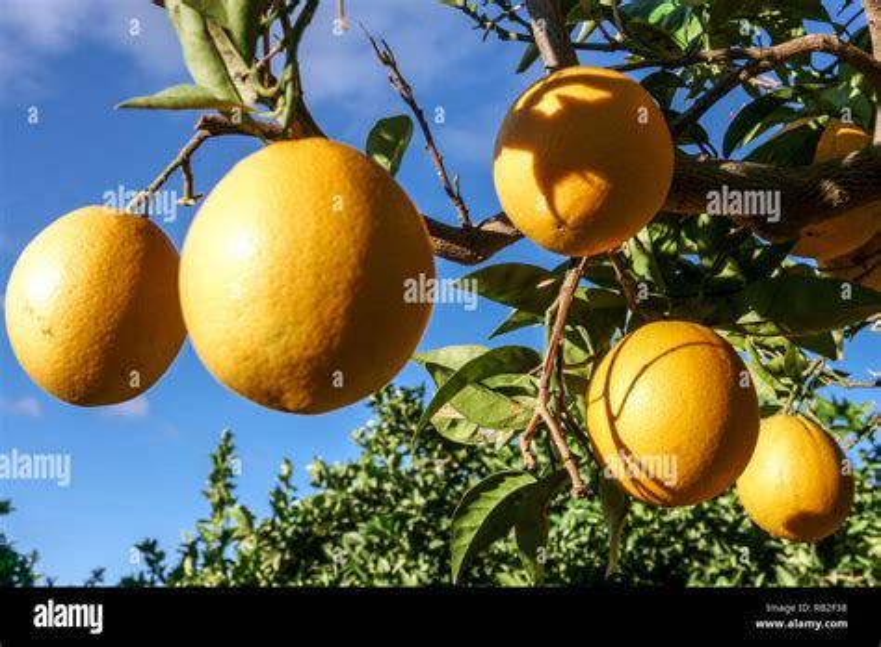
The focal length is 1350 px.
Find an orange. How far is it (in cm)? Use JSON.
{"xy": [307, 277], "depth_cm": 41.0}
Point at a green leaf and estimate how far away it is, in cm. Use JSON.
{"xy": [183, 99], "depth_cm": 41.9}
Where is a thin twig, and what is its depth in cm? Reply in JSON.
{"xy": [545, 387], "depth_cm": 55.8}
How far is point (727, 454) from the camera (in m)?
0.562
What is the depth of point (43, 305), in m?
0.488
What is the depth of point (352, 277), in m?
0.410
